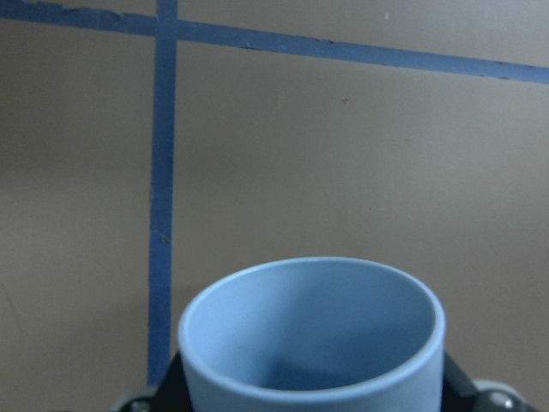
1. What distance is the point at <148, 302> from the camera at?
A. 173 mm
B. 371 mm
A. 173 mm
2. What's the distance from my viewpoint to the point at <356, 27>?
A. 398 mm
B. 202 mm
B. 202 mm
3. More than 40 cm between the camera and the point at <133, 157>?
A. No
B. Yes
A. No
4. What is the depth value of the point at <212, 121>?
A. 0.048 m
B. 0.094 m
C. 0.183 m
C. 0.183 m
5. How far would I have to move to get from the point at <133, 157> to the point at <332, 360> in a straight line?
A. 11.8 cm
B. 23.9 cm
A. 11.8 cm
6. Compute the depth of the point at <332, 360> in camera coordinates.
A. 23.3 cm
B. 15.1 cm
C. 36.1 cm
B. 15.1 cm
